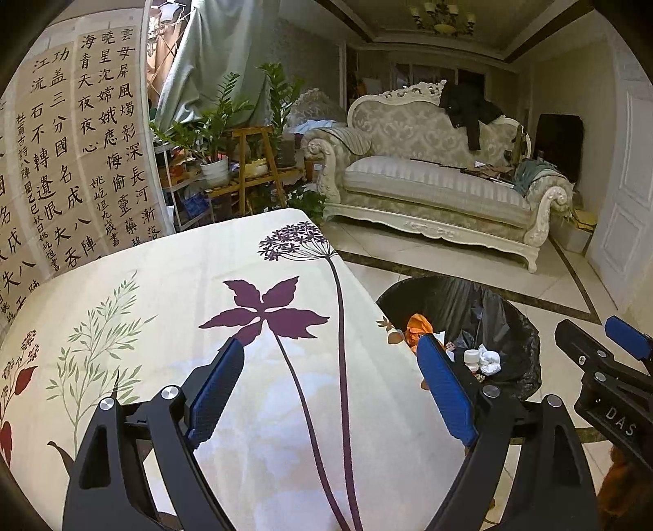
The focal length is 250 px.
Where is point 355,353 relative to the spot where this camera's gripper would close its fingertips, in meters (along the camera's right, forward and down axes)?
(0.023, 0.086, 0.036)

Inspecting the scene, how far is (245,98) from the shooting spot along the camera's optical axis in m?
1.246

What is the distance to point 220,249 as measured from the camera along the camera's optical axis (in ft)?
1.216

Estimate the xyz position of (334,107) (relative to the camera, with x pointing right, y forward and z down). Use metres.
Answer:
(0.073, 3.431, -2.718)

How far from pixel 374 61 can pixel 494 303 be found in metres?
5.757

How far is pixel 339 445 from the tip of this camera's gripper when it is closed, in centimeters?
9.0

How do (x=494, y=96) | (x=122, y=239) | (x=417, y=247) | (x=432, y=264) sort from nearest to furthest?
(x=122, y=239) < (x=432, y=264) < (x=417, y=247) < (x=494, y=96)

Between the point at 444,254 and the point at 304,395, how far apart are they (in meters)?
1.532

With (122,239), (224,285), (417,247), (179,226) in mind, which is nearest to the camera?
(224,285)

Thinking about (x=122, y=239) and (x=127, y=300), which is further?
(x=122, y=239)

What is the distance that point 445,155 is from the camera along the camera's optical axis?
1691 millimetres

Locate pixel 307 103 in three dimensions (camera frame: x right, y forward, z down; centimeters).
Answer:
(-30.5, 286.7, -235.8)

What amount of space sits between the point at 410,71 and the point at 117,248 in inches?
228.29

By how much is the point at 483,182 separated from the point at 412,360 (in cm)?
152.0

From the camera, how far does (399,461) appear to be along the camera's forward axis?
13.6cm

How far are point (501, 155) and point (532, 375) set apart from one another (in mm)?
1998

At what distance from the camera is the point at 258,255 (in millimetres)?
352

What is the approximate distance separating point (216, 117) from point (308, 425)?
129.8cm

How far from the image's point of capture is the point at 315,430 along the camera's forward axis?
16.0 centimetres

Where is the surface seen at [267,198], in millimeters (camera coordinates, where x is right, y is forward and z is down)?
(-361, 1372, -438)

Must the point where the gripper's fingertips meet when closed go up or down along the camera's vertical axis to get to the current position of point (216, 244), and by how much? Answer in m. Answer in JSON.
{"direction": "up", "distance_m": 0.085}

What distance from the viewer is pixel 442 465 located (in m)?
0.128

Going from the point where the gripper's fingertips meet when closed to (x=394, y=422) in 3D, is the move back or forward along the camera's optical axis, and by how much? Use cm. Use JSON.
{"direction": "forward", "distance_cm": 3.2}

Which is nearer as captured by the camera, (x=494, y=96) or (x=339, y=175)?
(x=339, y=175)

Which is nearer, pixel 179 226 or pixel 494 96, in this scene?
pixel 179 226

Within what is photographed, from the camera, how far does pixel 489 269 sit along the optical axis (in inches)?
53.59

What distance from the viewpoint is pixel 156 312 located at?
0.844 ft
